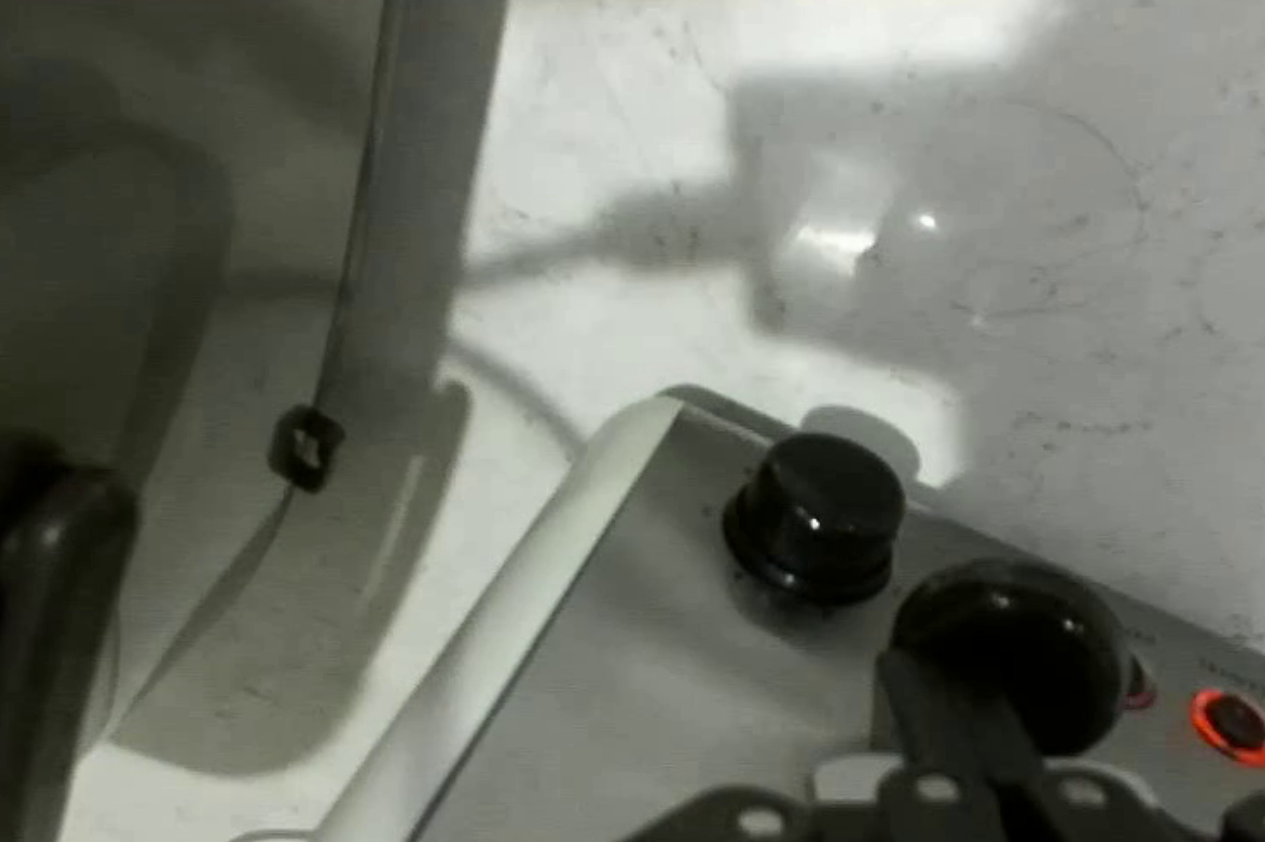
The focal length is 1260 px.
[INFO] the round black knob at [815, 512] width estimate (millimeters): 26
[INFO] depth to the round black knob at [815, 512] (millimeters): 197
